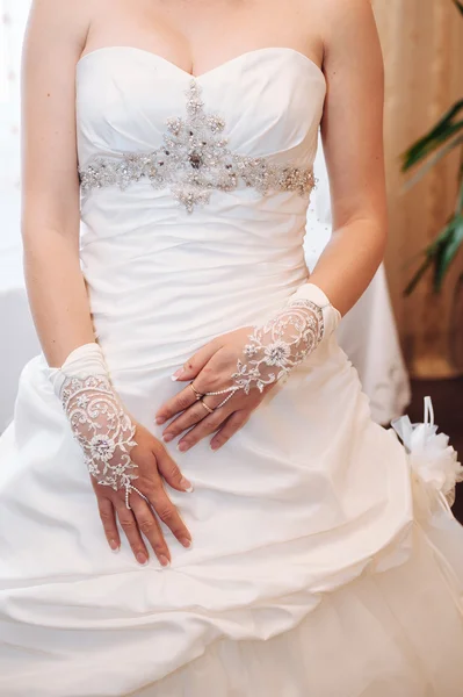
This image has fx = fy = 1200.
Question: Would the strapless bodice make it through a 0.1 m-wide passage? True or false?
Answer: false

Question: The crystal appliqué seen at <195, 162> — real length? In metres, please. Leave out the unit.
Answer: 0.29

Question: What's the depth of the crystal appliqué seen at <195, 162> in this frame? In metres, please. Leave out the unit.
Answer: 1.48

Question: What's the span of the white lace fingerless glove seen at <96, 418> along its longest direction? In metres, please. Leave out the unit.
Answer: 0.18

